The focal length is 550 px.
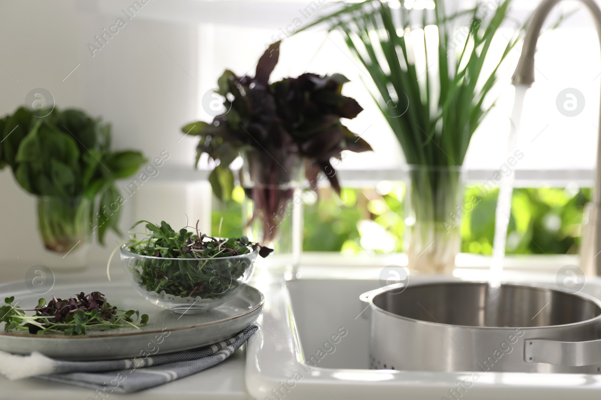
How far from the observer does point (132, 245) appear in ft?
2.24

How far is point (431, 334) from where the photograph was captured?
62cm

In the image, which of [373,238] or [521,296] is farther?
[373,238]

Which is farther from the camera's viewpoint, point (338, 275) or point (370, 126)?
point (370, 126)

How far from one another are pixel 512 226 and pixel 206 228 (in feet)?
5.21

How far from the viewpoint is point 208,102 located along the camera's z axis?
45.8 inches

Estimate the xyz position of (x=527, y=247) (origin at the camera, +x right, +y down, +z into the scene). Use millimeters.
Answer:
(995, 207, 2403)

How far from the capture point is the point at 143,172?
117cm

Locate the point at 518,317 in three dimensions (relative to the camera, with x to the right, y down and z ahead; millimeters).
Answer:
(324, 174, 817)

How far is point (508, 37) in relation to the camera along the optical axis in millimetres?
1229

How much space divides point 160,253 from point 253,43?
683 millimetres

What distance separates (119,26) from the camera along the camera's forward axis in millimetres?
1140

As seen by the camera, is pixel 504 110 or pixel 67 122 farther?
pixel 504 110

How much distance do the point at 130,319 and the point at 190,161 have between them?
652mm

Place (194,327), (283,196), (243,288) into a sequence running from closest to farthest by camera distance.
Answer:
(194,327)
(243,288)
(283,196)

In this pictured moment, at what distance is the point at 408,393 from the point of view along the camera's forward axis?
1.58 ft

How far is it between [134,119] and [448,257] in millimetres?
702

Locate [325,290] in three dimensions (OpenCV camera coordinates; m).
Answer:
(0.04, 0.15, 0.93)

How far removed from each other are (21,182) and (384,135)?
761mm

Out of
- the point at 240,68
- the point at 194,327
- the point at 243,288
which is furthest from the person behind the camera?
the point at 240,68

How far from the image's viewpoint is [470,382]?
486mm

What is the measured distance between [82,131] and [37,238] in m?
0.29

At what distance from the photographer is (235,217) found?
2.52 metres
